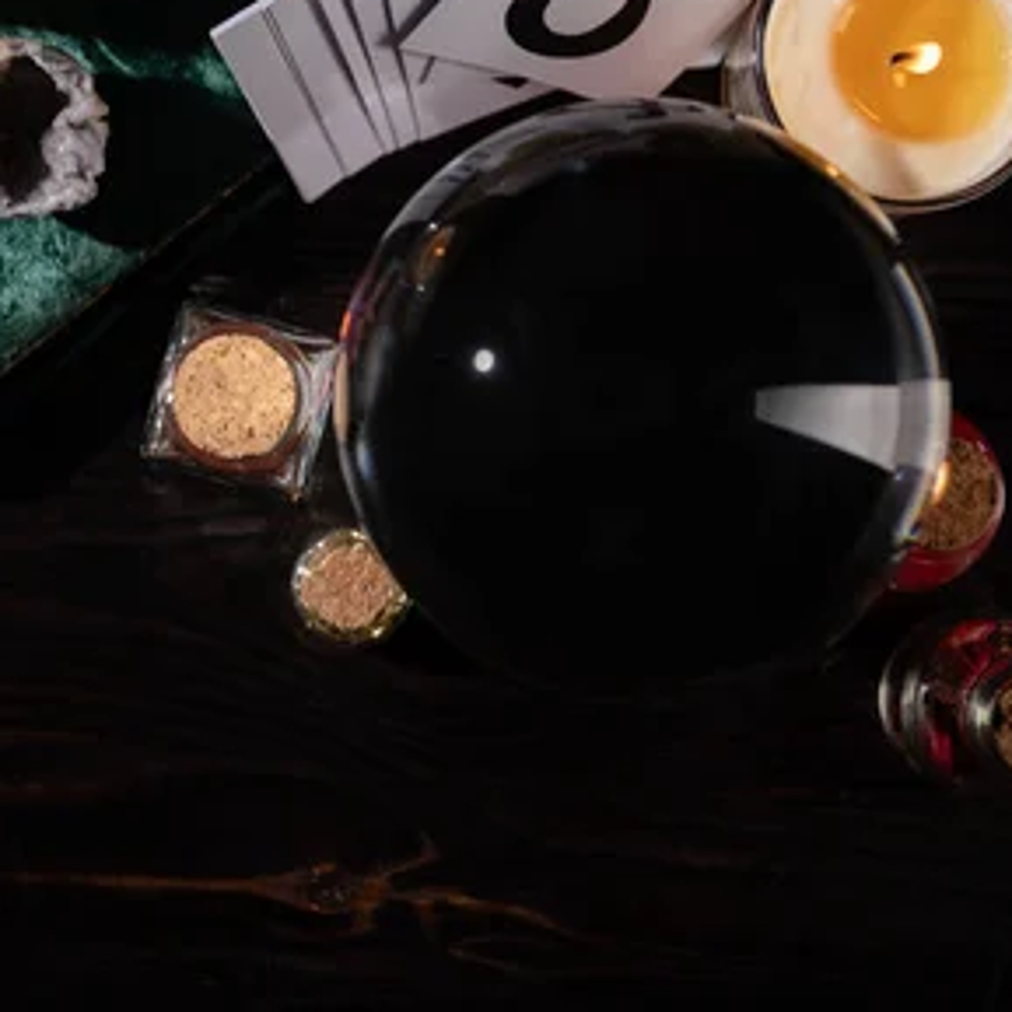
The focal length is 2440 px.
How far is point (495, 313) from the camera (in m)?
0.418
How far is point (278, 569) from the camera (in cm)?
59.8
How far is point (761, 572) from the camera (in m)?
0.419
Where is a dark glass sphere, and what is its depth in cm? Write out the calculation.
Location: (639, 397)
Edges: (344, 390), (947, 404)
Apparent size = √((947 - 344)² + (404 - 390)²) = 603 px
True size ≈ 10.3 cm
Depth = focal length × true size / apparent size = 2440 × 10.3 / 603 = 41.7 cm
